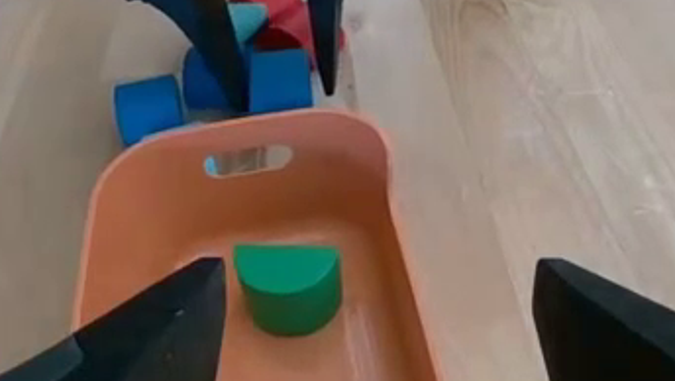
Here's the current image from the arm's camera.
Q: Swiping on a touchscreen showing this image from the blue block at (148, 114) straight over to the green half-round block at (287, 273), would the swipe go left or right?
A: right
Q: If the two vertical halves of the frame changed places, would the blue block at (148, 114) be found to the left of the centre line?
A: no
